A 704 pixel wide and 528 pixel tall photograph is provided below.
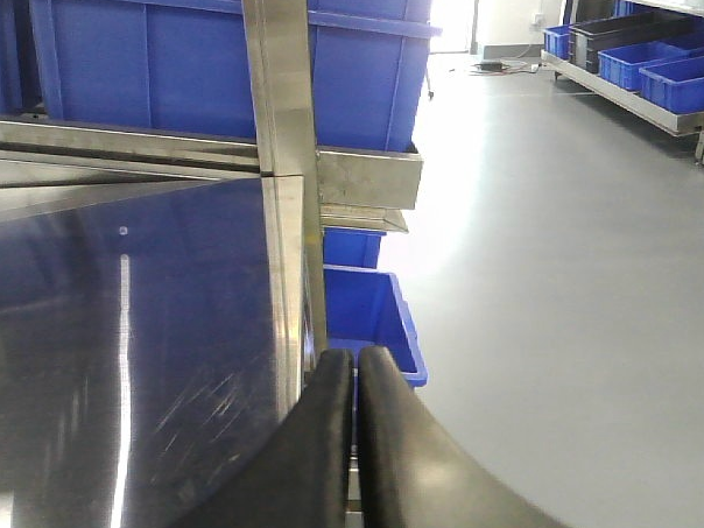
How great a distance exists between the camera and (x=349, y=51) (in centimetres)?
68.0

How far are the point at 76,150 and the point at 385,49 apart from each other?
37.7 cm

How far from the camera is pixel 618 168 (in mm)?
2820

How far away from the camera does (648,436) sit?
4.442 feet

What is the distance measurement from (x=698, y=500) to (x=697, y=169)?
2.075 m

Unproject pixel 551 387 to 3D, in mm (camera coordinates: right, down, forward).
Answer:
(514, 318, 1506)

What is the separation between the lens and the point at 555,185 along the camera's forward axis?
2652mm

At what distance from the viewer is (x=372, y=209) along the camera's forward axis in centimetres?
77.3

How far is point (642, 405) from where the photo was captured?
144.2cm

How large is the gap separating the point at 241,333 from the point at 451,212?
211.1cm

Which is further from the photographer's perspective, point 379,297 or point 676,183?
point 676,183

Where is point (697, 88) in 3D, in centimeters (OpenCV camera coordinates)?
(165.5, -84.6, 277.0)

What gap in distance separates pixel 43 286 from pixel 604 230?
2193mm

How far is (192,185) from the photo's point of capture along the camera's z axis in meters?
0.623

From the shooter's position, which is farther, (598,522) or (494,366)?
(494,366)

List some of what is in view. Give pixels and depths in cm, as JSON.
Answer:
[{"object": "gray floor", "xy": [561, 276], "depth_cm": 197.3}]

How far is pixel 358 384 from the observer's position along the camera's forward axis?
103 mm

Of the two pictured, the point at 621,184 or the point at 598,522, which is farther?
the point at 621,184
